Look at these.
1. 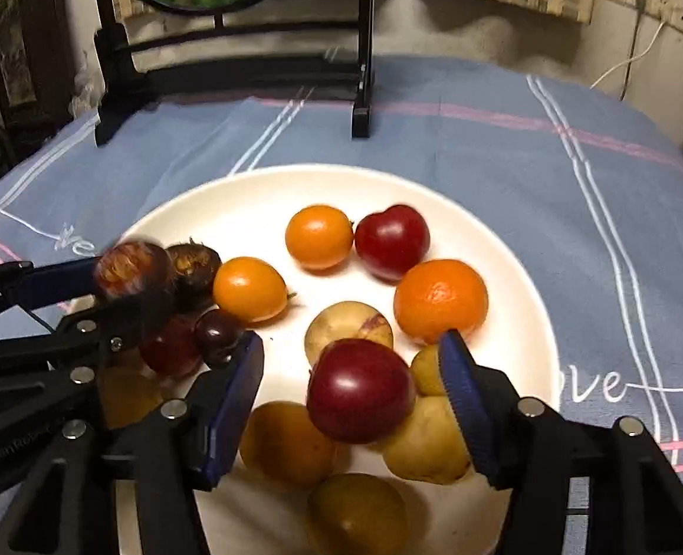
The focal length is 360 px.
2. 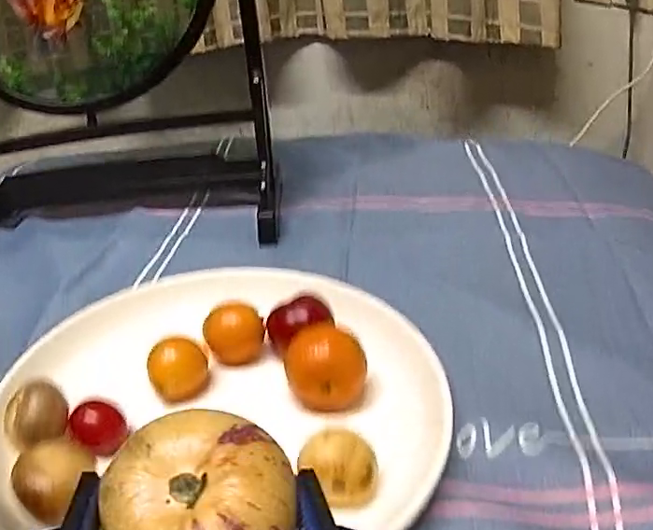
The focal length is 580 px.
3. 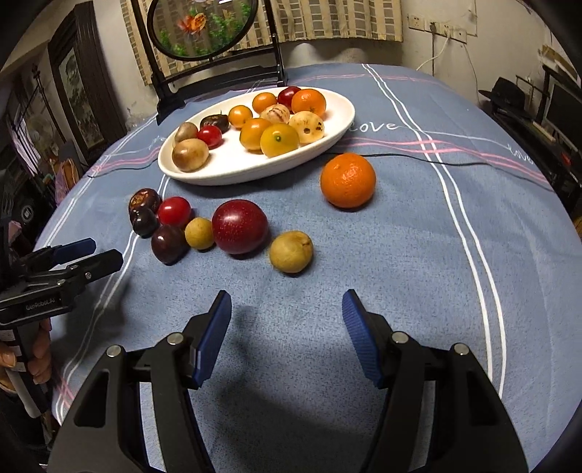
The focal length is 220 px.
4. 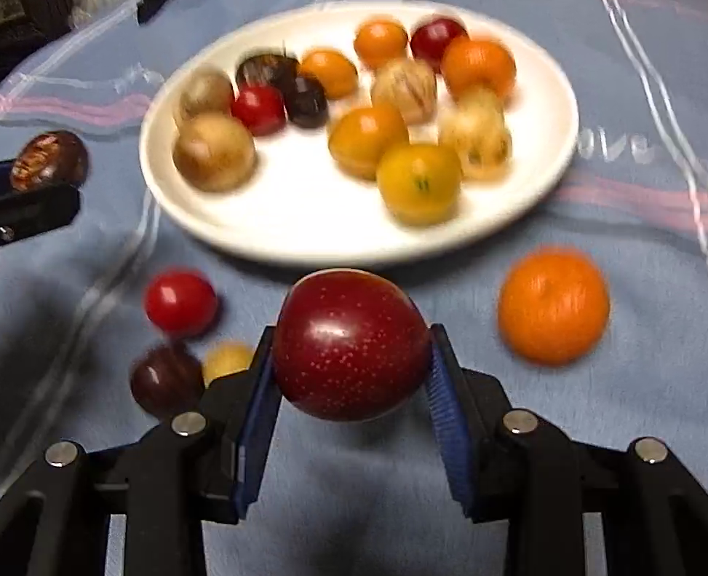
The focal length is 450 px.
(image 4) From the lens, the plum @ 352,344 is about 0.100 m away.
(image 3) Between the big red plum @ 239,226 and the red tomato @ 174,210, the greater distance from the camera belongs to the red tomato.
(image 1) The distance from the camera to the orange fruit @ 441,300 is 0.153 m.
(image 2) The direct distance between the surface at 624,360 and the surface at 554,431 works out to 0.088 m.
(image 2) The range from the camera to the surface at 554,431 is 0.291 m.
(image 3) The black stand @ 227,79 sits 0.455 m from the camera.
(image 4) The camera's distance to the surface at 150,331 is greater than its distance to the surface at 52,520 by 0.141 m.
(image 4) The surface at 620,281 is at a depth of 0.179 m.
